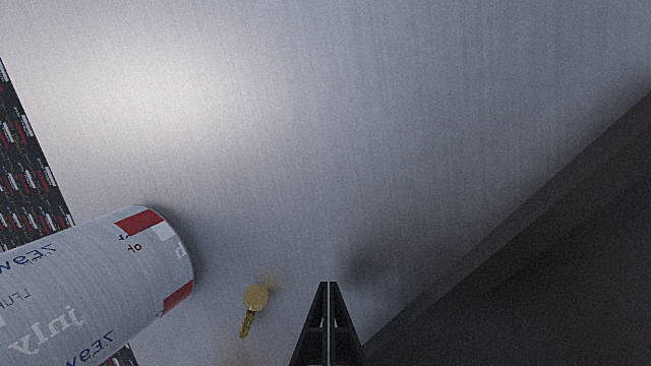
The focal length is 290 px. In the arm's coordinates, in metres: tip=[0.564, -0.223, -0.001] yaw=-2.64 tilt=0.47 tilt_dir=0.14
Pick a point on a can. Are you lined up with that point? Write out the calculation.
Can: at (91, 288)
Going straight down, the gripper lands at: (338, 281)
Gap right in the picture: about -0.092 m
Gap up in the picture: about 0.000 m
Picture right, in the arm's axes = (cos(yaw), sin(yaw)) = (cos(-2.64), sin(-2.64)) = (-0.877, -0.481)
Picture up, in the arm's axes = (-sin(yaw), cos(yaw)) = (0.481, -0.877)
Move = gap right * picture right + gap up * picture up = -0.092 * (-0.877, -0.481) + 0.000 * (0.481, -0.877) = (0.081, 0.044) m
Target = tip + move = (0.564, -0.223) + (0.081, 0.044) = (0.645, -0.179) m
Distance to move = sqrt(0.081^2 + 0.044^2) = 0.092 m
Lined up (within 0.02 m)? 0.092 >= 0.02, so no
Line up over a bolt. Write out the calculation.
Bolt: at (254, 303)
Going straight down, the gripper lands at: (338, 281)
Gap right in the picture: about -0.037 m
Gap up in the picture: about -0.018 m
Picture right, in the arm's axes = (cos(yaw), sin(yaw)) = (cos(-2.64), sin(-2.64)) = (-0.877, -0.481)
Picture up, in the arm's axes = (-sin(yaw), cos(yaw)) = (0.481, -0.877)
Move = gap right * picture right + gap up * picture up = -0.037 * (-0.877, -0.481) + (-0.018) * (0.481, -0.877) = (0.024, 0.034) m
Target = tip + move = (0.564, -0.223) + (0.024, 0.034) = (0.588, -0.189) m
Distance to move = sqrt(0.024^2 + 0.034^2) = 0.042 m
Lined up before moving (within 0.02 m)? 0.042 >= 0.02, so no
